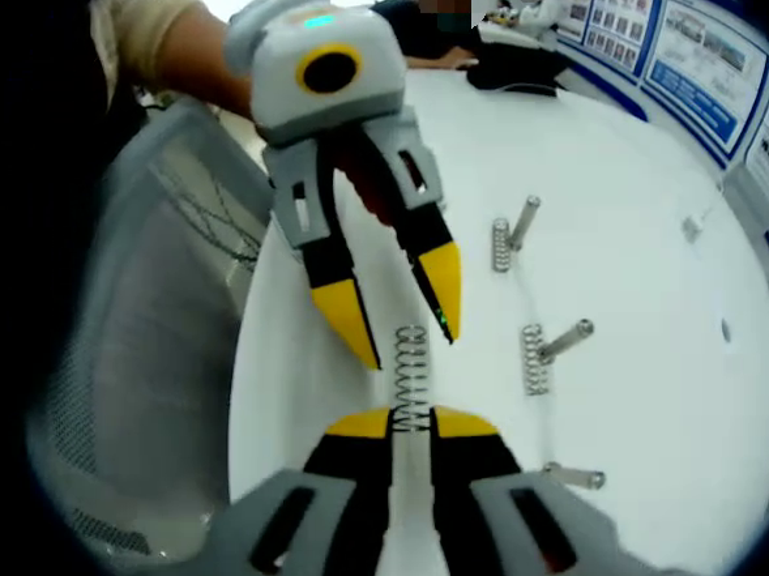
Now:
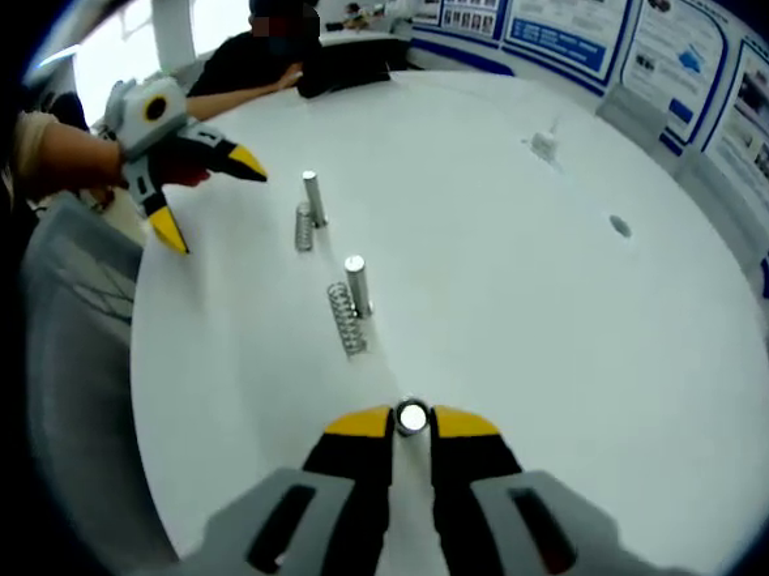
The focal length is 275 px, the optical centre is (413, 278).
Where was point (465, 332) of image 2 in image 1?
[613, 399]
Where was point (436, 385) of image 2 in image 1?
[582, 441]
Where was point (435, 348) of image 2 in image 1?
[591, 407]
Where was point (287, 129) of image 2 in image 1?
[464, 118]
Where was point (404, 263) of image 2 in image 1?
[584, 317]
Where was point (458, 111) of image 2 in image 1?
[623, 160]
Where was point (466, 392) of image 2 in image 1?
[599, 452]
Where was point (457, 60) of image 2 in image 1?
[595, 86]
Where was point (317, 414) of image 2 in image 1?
hidden
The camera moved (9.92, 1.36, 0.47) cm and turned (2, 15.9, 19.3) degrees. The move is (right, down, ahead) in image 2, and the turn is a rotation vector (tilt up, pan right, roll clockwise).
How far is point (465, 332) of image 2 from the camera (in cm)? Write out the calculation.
In image 1: (613, 399)
Lens distortion: too large to triangulate
Estimated depth ≈ 20.0 cm
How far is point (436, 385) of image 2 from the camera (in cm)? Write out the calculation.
In image 1: (582, 441)
Lens distortion: too large to triangulate
Estimated depth ≈ 17.5 cm
